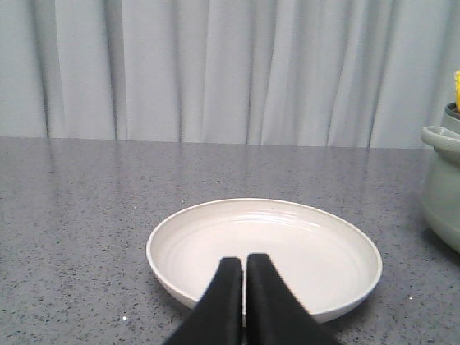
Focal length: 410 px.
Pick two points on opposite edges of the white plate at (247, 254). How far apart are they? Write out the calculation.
Physical span ≈ 18.9 cm
Opposite edges: (147, 243), (381, 270)
Span in pixels = √((381 - 147)² + (270 - 243)²) = 236 px
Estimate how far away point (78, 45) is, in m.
0.70
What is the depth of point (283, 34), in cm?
70.9
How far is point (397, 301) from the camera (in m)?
0.33
